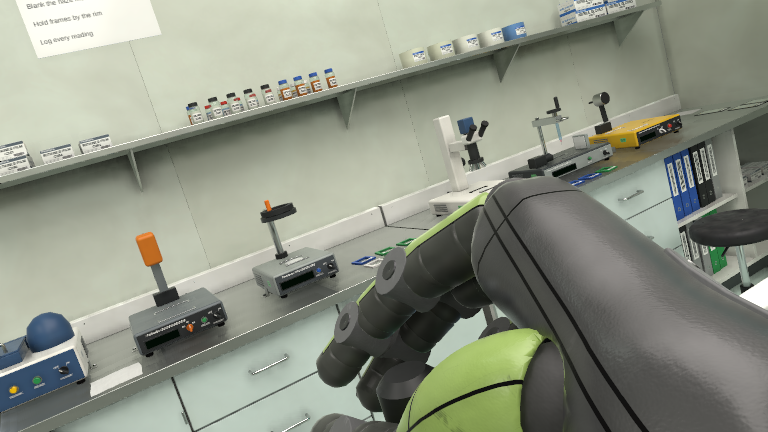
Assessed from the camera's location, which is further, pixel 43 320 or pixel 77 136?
pixel 77 136

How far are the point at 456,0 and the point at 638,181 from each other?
1.30 meters

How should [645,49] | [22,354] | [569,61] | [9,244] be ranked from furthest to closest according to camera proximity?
[645,49] > [569,61] > [9,244] > [22,354]

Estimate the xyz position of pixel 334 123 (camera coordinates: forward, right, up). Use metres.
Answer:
(2.687, -0.232, 0.433)

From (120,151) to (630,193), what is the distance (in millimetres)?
2063

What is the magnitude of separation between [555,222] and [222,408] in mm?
1793

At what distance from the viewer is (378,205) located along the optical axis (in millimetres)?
2798

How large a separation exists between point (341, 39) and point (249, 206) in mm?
897

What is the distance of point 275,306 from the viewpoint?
75.17 inches

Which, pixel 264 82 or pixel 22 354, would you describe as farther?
pixel 264 82

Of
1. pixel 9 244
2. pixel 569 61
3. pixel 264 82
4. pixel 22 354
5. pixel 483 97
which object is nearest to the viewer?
pixel 22 354

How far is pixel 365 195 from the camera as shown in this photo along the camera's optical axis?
2766mm

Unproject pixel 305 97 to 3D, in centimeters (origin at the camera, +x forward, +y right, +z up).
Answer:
(235.1, -32.2, 48.6)

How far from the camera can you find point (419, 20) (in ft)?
9.44

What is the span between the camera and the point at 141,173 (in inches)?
91.37

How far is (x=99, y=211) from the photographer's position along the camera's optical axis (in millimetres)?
2256

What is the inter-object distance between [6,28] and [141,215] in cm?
82.6

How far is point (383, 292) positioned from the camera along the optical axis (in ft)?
0.56

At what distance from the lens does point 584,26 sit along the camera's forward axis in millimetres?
3109

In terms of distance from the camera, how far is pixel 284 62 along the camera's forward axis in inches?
101.36

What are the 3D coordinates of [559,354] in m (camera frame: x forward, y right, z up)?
(0.095, 0.029, -0.023)

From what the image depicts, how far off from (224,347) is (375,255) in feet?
2.33

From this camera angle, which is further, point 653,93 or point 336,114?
point 653,93
